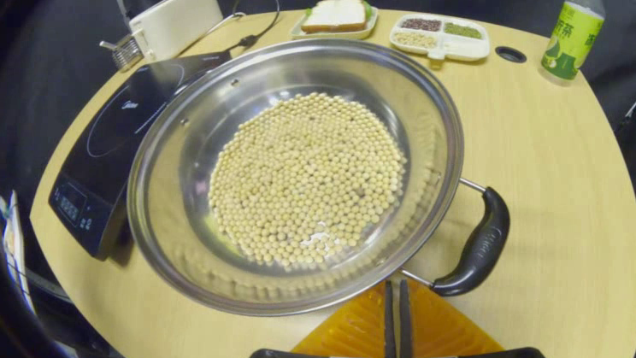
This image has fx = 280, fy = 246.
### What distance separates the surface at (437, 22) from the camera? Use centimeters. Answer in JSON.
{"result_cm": 40.4}

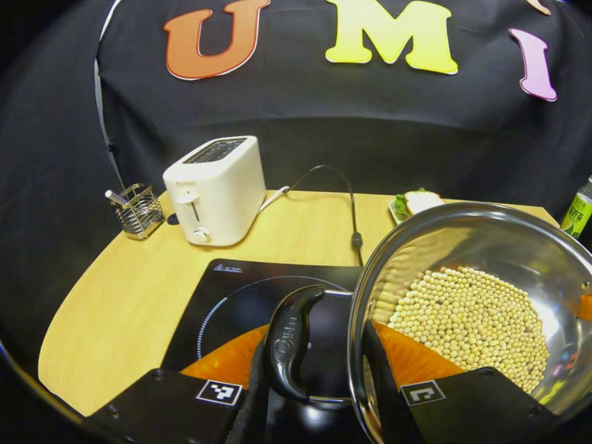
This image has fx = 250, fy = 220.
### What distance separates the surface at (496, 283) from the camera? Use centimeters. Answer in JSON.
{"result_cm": 18.5}

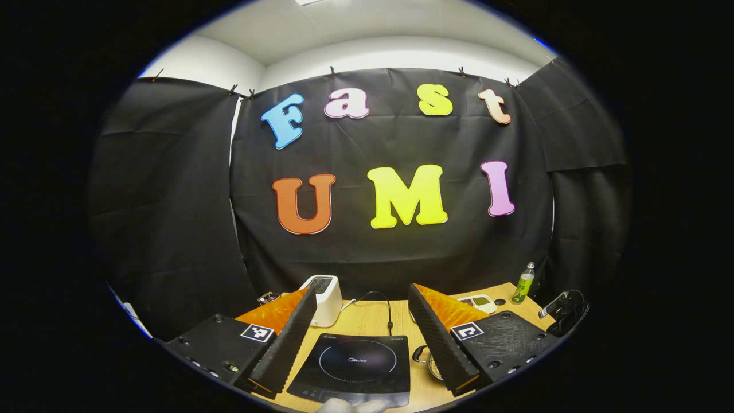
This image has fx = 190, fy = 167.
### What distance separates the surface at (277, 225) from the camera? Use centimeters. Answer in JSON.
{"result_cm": 77.7}

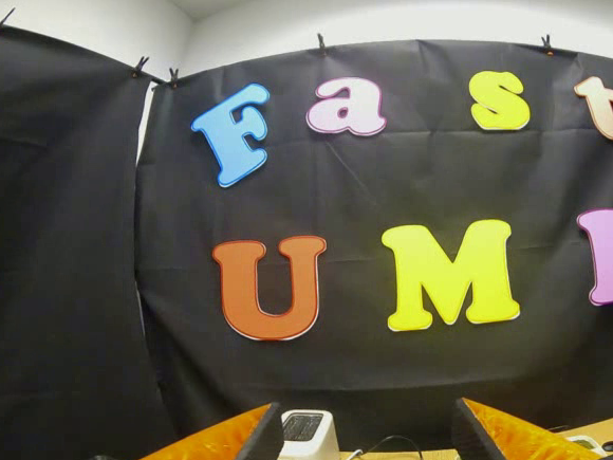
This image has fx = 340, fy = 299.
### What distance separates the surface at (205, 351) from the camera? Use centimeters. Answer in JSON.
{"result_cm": 82.7}

